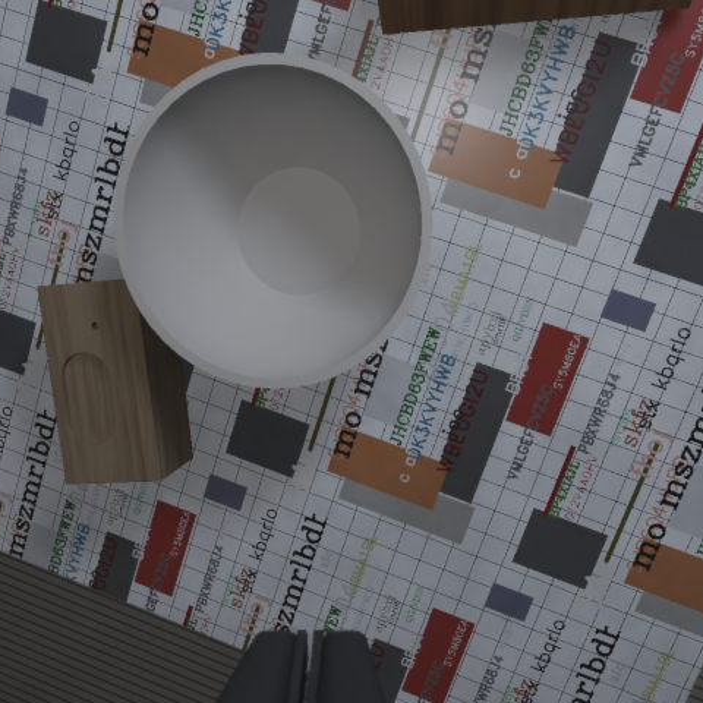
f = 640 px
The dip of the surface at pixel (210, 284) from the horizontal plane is 48°.
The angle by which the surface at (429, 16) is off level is 57°.
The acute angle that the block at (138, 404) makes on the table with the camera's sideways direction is 85°.
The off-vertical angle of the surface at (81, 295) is 90°.
